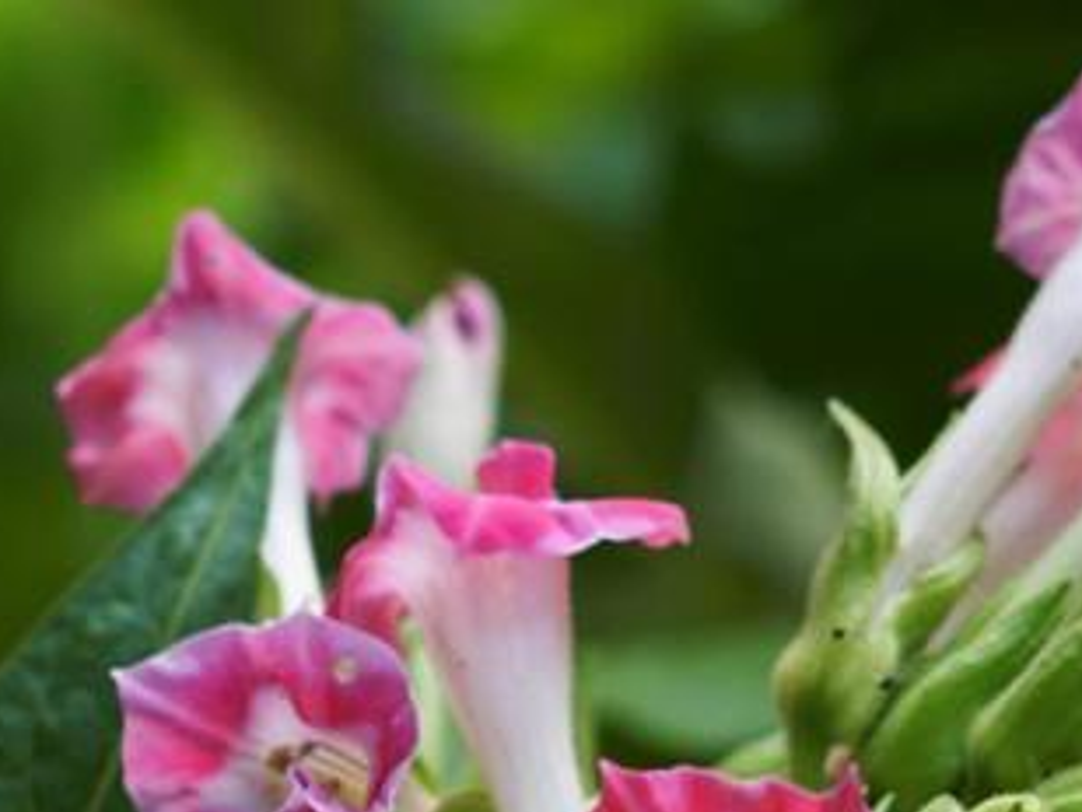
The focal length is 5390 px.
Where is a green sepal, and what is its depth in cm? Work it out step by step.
Position in the image: (845, 614)
Endpoints: (810, 778), (873, 432)
Size in the image = √((873 − 810)² + (778 − 432)²) = 352 px
True size ≈ 2.5 cm
Depth = focal length × true size / size in the image = 5390 × 2.5 / 352 = 38.3 cm
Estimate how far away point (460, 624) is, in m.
0.378
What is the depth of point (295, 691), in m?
0.365
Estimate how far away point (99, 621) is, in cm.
38.1
